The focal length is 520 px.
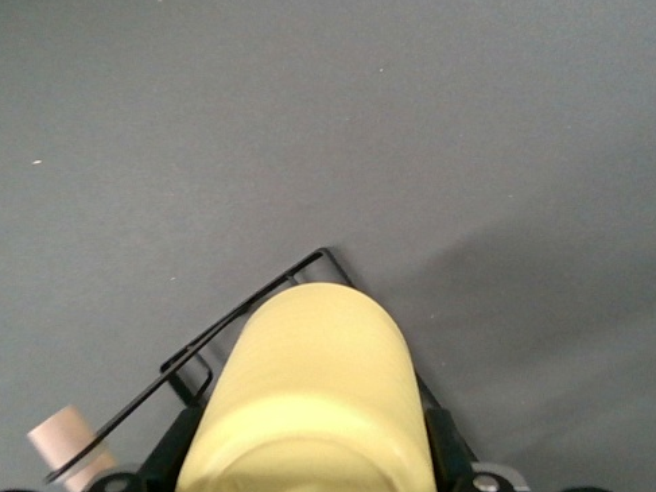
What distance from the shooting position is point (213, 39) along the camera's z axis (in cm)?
31.0

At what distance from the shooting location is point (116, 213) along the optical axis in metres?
0.33

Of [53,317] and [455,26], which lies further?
[53,317]

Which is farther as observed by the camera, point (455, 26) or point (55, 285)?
point (55, 285)

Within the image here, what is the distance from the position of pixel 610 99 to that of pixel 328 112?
0.16 meters

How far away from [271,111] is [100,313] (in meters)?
0.17

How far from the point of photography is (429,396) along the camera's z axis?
12.55 inches

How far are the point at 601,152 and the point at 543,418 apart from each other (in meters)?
0.16

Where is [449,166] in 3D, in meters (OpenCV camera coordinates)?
(0.070, -0.046, 0.302)

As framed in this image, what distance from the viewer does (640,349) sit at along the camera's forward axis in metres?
0.30

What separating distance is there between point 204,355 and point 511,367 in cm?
19.2

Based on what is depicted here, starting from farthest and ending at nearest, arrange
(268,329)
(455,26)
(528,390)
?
(528,390), (455,26), (268,329)

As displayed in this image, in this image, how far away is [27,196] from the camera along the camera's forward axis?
338mm

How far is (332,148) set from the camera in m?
0.31

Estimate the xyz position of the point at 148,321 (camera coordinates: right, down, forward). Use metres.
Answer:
(-0.116, 0.049, 0.337)

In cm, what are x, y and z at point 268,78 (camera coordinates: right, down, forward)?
(-3.5, -9.8, 30.8)

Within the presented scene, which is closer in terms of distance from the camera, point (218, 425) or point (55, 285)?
point (218, 425)

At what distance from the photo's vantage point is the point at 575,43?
0.933ft

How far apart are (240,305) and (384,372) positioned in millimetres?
204

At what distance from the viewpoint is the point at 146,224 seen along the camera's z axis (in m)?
0.33

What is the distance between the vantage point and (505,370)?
312 mm

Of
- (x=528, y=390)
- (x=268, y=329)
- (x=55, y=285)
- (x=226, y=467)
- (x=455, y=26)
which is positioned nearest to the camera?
(x=226, y=467)

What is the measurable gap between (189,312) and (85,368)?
0.09 meters
